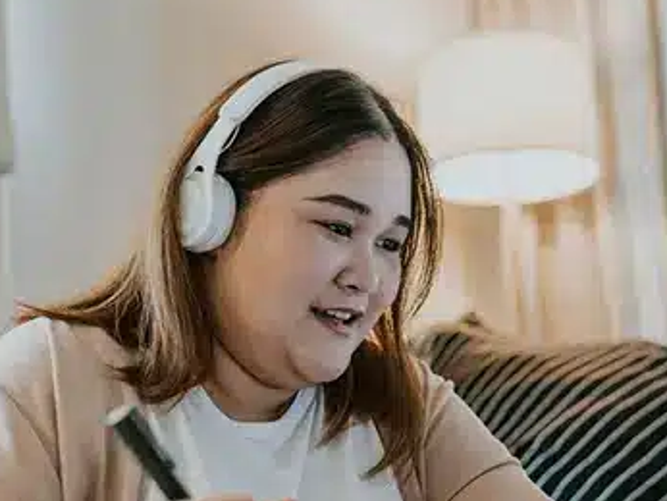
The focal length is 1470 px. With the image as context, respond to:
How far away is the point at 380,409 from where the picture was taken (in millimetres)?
1234

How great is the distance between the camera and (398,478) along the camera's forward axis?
123 cm

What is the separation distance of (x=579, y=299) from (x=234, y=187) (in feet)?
6.52

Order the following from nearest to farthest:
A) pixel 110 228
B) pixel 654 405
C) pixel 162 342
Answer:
1. pixel 162 342
2. pixel 654 405
3. pixel 110 228

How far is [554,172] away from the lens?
9.68ft

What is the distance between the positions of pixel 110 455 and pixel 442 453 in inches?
13.0

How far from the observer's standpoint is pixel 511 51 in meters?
2.78

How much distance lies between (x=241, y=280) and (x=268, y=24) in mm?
1888

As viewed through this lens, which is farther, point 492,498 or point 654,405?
point 654,405

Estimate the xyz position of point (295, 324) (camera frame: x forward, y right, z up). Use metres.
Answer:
(1.15, -0.03, -0.06)

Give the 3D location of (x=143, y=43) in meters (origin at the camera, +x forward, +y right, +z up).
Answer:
(2.76, -0.35, 0.39)

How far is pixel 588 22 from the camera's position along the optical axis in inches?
123

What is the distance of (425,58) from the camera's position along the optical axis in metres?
3.02

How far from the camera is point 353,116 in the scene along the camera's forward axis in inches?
47.5

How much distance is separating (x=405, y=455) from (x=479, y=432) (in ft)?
0.30

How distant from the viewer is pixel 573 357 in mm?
2197

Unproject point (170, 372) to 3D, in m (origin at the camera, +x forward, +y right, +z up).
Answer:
(1.11, -0.12, -0.09)

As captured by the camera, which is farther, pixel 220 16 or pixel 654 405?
pixel 220 16

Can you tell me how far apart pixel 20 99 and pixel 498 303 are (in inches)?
47.0

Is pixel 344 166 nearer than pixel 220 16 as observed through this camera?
Yes

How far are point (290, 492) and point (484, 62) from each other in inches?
69.6

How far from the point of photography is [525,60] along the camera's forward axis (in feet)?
9.10

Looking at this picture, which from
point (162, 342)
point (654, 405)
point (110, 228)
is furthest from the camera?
point (110, 228)
